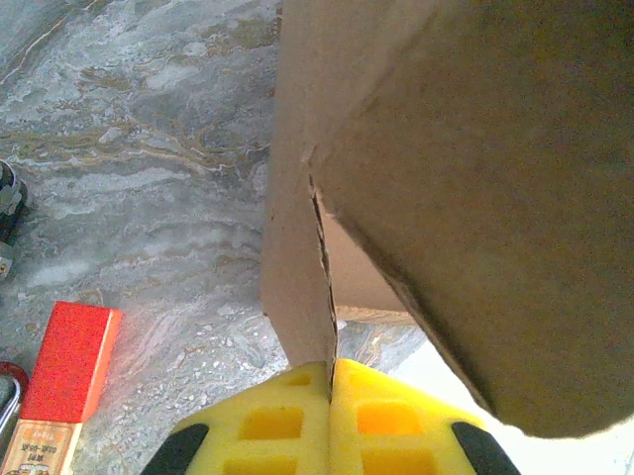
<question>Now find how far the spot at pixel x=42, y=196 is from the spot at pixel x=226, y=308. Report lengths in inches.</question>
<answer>About 5.3in.</answer>
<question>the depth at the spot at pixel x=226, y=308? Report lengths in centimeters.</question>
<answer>About 26.3cm.</answer>
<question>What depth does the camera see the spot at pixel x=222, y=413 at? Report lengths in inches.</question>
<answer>About 2.6in.</answer>
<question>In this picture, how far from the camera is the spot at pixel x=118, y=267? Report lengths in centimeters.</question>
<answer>About 24.7cm.</answer>
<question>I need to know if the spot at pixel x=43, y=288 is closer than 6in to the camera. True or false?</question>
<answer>False.</answer>
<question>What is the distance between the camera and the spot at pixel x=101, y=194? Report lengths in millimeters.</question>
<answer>About 253mm.</answer>
